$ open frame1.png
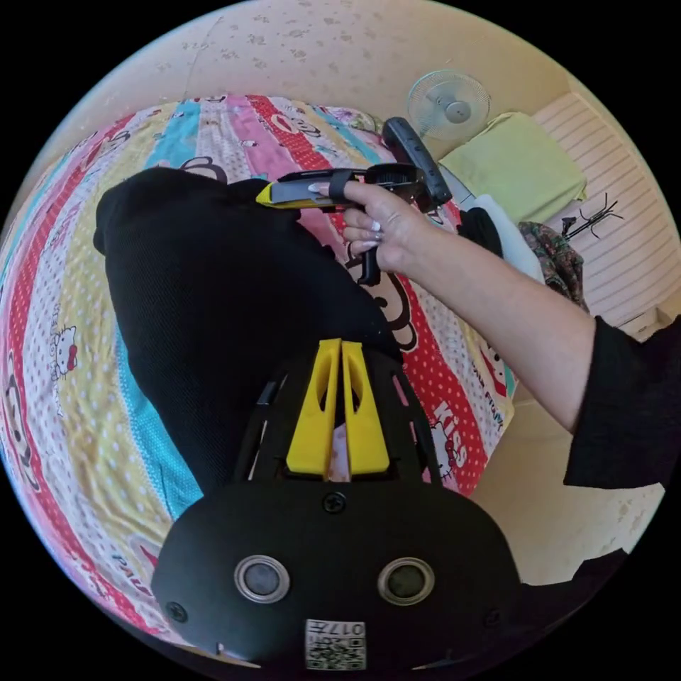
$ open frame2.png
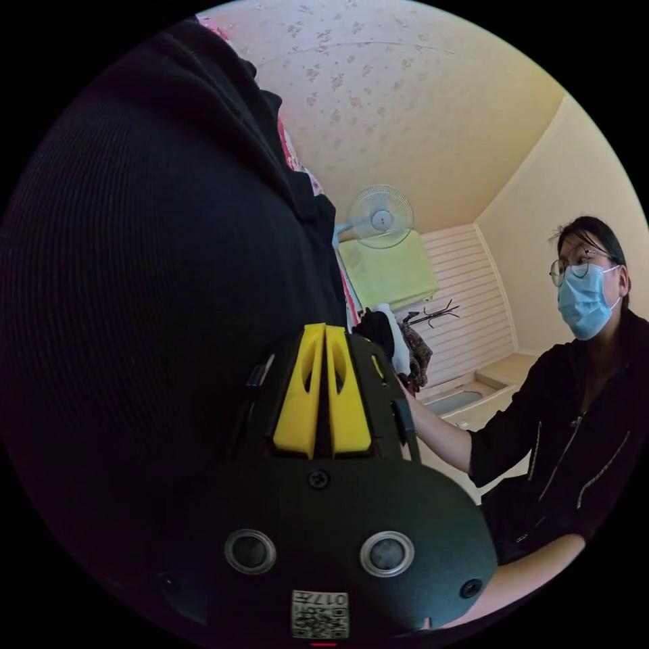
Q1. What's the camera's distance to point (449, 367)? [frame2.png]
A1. 251.6cm

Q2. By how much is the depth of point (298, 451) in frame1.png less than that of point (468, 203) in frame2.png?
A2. 167.4cm

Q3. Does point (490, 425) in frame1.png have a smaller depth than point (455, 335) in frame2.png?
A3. Yes

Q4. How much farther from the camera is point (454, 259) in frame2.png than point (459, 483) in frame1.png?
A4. 217.3cm

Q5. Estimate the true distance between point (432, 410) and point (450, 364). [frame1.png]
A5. 11.2cm

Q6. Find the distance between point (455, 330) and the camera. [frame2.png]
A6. 245.0cm

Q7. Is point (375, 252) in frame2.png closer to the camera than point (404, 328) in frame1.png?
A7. No

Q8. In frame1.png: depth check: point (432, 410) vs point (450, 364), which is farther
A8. Point (450, 364)

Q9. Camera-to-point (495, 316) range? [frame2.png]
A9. 233.2cm

